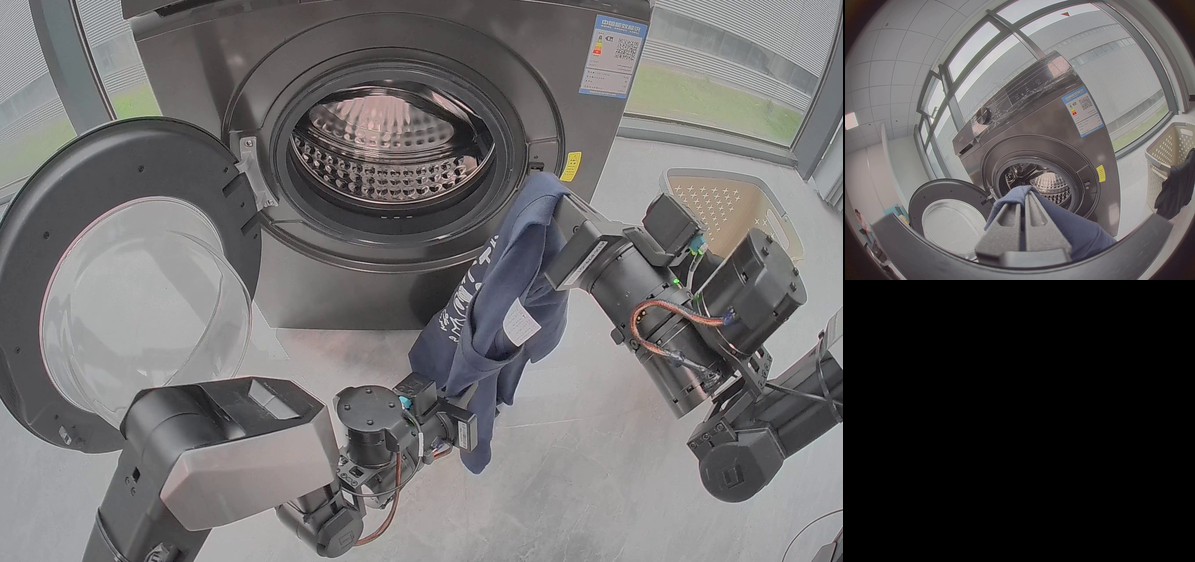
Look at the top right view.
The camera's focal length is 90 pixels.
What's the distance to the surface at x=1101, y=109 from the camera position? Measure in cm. I'd estimate 74.6 centimetres.
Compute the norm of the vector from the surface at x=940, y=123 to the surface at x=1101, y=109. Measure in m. approx 2.964 metres
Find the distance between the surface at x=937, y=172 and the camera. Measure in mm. Roughly 2240 millimetres from the viewpoint.
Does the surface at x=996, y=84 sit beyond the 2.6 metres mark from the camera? no
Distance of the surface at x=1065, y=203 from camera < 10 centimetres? no
